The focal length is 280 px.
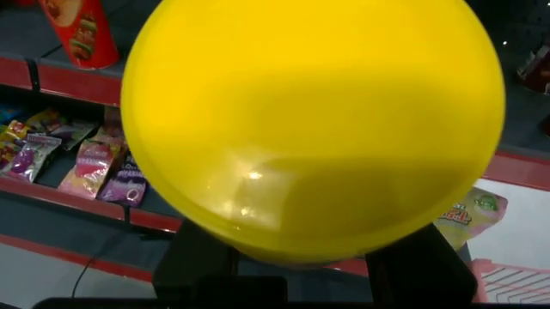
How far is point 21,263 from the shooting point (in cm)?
108.5

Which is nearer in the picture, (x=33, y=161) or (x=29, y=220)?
(x=33, y=161)

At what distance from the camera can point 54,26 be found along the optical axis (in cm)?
36.0

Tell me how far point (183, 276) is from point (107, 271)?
1.178 metres

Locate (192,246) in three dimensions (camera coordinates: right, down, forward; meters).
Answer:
(-0.023, 0.026, 0.079)

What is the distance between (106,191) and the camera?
74.4cm

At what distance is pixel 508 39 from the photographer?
1.789 feet

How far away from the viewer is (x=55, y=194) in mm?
761

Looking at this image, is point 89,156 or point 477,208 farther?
point 89,156

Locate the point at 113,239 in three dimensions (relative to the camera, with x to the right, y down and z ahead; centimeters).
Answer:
(-59.7, 31.7, 104.8)

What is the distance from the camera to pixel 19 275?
1.069 metres

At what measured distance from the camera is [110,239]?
1048mm

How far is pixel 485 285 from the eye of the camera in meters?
0.465

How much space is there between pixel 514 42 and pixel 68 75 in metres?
0.781

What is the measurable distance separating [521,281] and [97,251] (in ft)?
3.939

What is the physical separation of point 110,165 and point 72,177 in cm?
10.1

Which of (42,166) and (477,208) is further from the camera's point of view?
(42,166)
